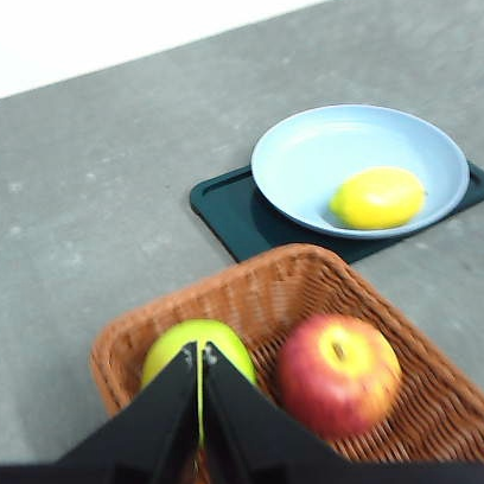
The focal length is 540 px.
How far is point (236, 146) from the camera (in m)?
0.623
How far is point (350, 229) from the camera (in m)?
0.492
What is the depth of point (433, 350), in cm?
34.2
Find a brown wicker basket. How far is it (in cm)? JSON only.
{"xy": [443, 419], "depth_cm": 33.1}
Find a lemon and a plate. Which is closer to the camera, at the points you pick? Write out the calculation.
Lemon: at (379, 197), depth ≈ 46.1 cm
Plate: at (313, 150), depth ≈ 59.9 cm
Depths: 46.1 < 59.9
Closer: lemon
